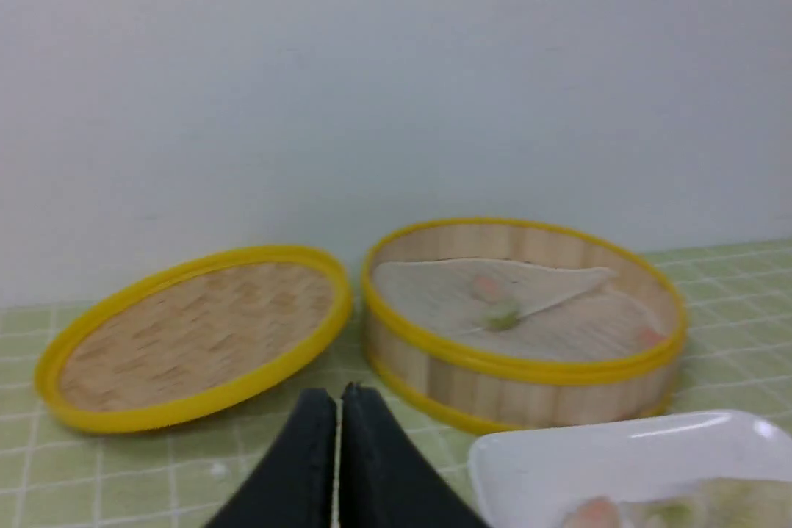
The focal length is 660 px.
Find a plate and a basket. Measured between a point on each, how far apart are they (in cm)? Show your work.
Plate: at (627, 460), depth ≈ 45.3 cm
Basket: at (486, 391), depth ≈ 46.7 cm
Difference across the image ≈ 10.2 cm
Depth difference = 46.7 - 45.3 = 1.4 cm
Total distance = √(difference across the image² + depth difference²) = √(10.2² + 1.4²) = 10.3 cm
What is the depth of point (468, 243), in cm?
67.1
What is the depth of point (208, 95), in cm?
58.2
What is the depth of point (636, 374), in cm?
46.0
